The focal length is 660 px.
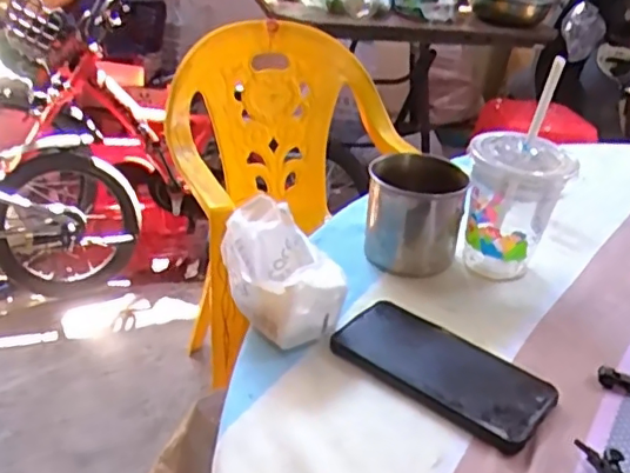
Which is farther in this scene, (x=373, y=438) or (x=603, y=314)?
(x=603, y=314)

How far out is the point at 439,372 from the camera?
48.8cm

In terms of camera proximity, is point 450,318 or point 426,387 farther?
point 450,318

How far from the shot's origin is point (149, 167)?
1.767 meters

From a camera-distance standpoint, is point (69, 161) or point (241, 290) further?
point (69, 161)

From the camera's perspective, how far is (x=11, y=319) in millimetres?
1666

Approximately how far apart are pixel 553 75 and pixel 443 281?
6.530ft

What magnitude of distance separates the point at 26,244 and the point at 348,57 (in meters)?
0.904

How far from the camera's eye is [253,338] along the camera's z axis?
52.2cm

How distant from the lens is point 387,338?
52.6 cm

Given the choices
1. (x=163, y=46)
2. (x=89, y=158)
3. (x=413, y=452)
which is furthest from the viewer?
(x=163, y=46)

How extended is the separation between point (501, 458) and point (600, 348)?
0.161 metres

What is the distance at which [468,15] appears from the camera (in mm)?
1922

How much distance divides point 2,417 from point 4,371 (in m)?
0.128

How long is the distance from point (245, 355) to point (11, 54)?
4.733 feet

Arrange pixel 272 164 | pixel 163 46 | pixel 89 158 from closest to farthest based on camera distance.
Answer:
pixel 272 164, pixel 89 158, pixel 163 46

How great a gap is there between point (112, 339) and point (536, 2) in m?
1.478

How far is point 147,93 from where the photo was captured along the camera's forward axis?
2.110m

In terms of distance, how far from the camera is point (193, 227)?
192.1cm

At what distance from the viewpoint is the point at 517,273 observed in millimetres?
620

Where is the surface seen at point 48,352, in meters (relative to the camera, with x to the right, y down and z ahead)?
(-0.628, 0.274, 1.593)

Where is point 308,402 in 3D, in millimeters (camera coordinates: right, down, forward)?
(-4, 120, 474)

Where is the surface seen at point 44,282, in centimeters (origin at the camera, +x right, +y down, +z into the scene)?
(-69.3, 11.9, 172.8)
